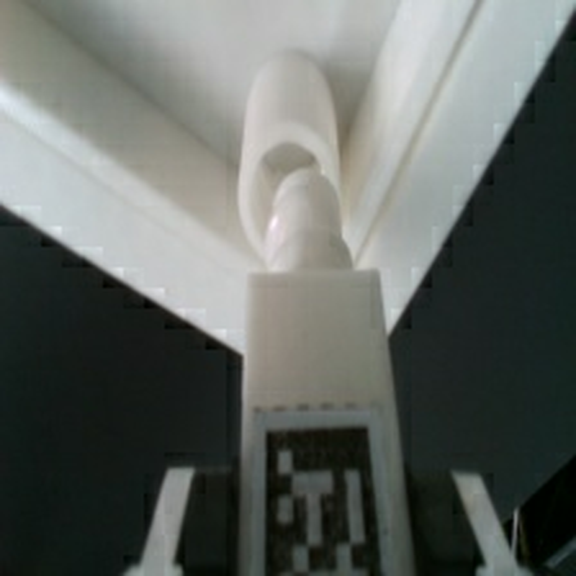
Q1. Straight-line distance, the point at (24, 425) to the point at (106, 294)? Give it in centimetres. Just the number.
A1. 8.7

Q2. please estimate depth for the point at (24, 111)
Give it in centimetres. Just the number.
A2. 11.9

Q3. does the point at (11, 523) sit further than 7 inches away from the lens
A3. Yes.

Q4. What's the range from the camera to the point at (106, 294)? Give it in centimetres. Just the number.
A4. 18.6

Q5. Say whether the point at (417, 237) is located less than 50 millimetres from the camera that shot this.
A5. No.

